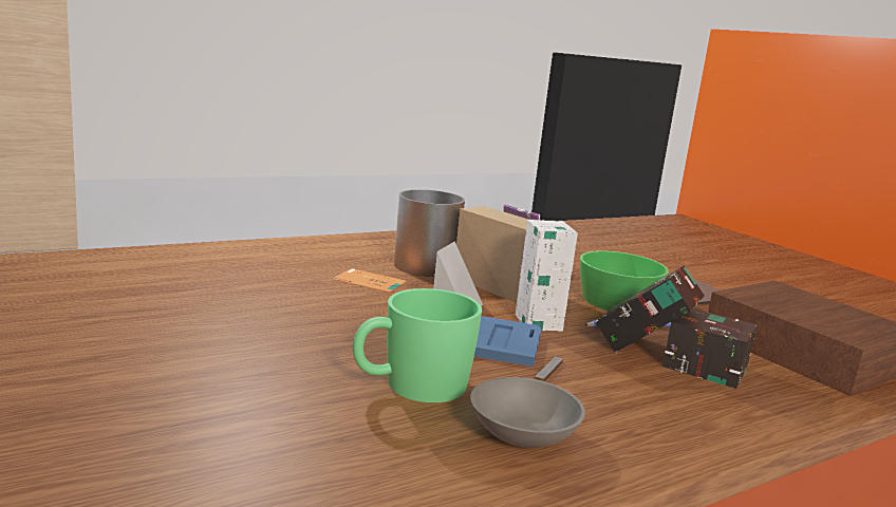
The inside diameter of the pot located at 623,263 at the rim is 0.112 m.
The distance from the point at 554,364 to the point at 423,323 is 0.191 m.
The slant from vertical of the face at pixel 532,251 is 1°.
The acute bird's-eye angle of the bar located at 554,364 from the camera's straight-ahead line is 25°.
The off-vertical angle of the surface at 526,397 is 38°.
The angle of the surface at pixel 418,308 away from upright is 2°.
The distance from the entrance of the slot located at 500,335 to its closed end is 0.003 m.
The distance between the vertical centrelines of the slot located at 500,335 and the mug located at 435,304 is 0.136 m.
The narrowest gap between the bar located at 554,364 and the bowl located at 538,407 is 0.064 m.
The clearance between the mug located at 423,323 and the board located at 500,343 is 0.046 m.
